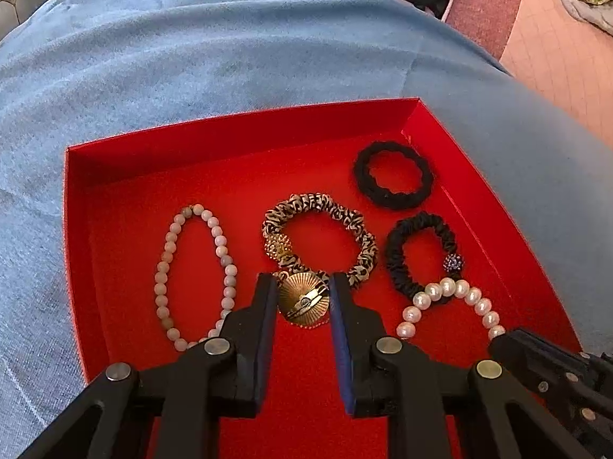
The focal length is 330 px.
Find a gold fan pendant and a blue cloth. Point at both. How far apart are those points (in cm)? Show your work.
Gold fan pendant: at (304, 295), depth ≈ 11.9 cm
Blue cloth: at (177, 31), depth ≈ 25.9 cm
Gap across the image ≈ 22.4 cm
Depth gap = 25.9 - 11.9 = 14.0 cm
Distance = √(gap across the image² + depth gap²) = √(22.4² + 14.0²) = 26.4 cm
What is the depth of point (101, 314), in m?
0.12
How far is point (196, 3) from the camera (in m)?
0.29
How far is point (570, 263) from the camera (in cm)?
21.7
